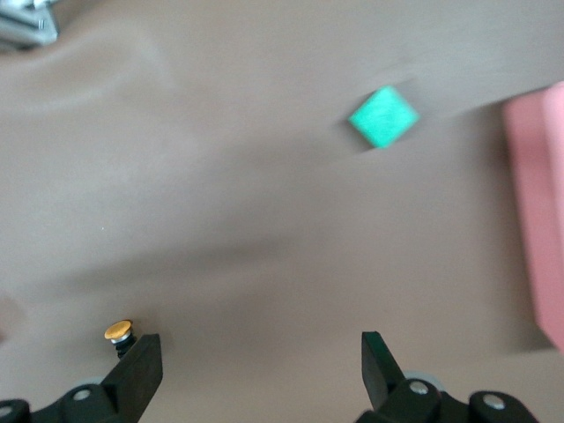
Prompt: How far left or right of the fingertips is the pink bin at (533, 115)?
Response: right: 26.6 cm

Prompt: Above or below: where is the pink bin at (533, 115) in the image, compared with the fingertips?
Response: above

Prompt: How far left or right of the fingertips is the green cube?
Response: right: 11.9 cm

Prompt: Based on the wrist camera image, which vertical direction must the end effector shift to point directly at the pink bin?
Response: up

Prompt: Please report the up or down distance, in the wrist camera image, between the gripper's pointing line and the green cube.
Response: up: 13.6 cm

